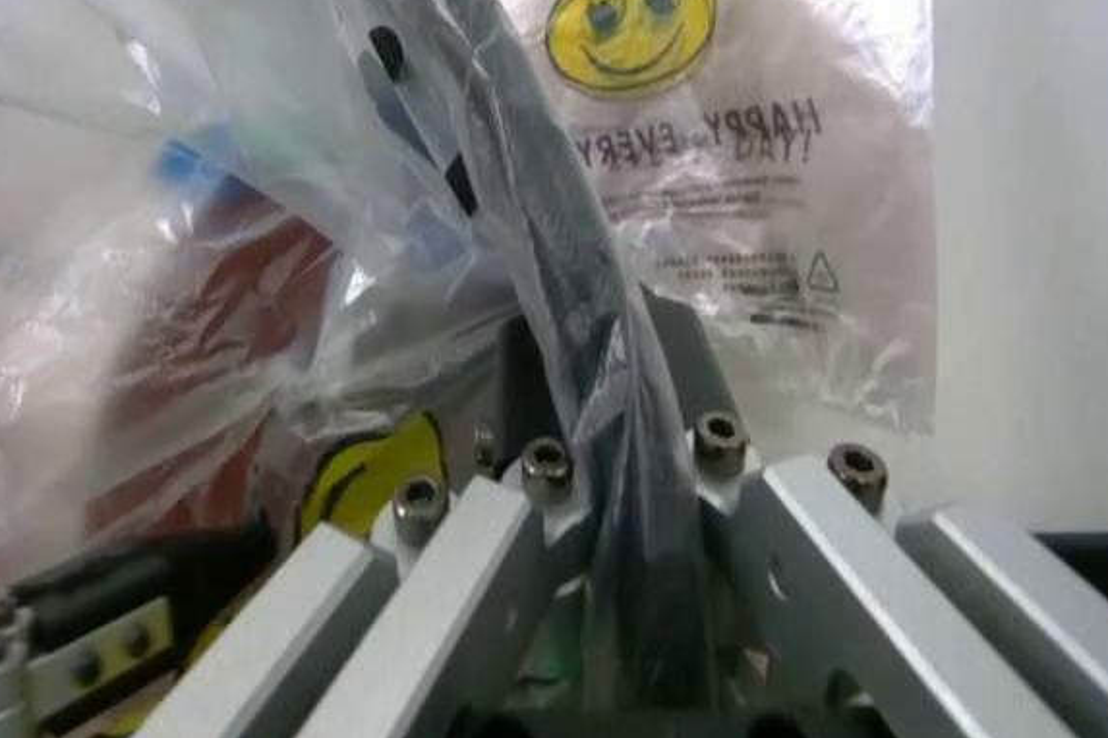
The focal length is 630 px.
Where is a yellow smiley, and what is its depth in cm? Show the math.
Pixel: (631, 22)
Edge pixels: (548, 28), (714, 13)
Apparent size = sqrt((714 - 548)**2 + (28 - 13)**2) = 167 px
Actual size ~ 10.1 cm
Distance from the camera = focal length * actual size / apparent size = 630 * 10.1 / 167 = 38.1 cm
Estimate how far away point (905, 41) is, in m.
0.277
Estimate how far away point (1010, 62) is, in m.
0.368
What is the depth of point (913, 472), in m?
0.449
